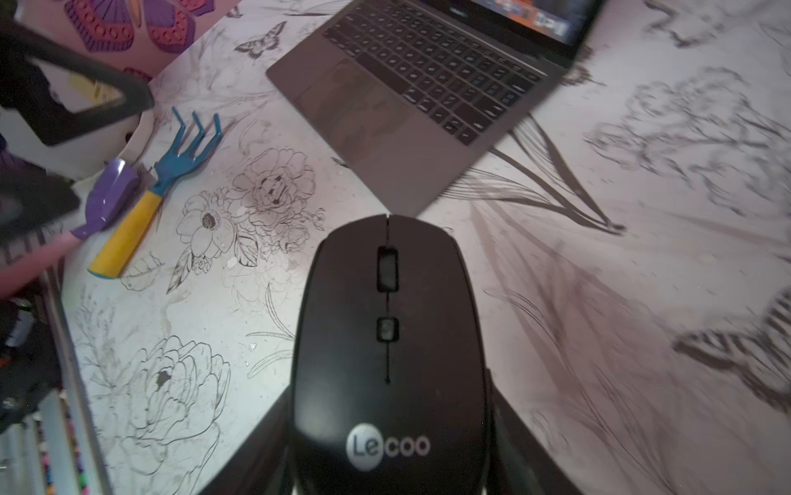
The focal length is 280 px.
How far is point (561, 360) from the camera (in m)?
0.195
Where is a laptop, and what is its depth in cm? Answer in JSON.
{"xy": [413, 81], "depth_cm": 30.9}
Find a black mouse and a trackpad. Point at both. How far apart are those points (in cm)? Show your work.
Black mouse: pixel (388, 421), depth ≈ 7.3 cm
Trackpad: pixel (350, 107), depth ≈ 31.9 cm
Difference in the image plane ≈ 19.3 cm
Depth difference = 31.9 − 7.3 = 24.6 cm
Distance = √(difference in the image plane² + depth difference²) = √(19.3² + 24.6²) = 31.3 cm
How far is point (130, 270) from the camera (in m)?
0.319
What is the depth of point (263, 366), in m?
0.243
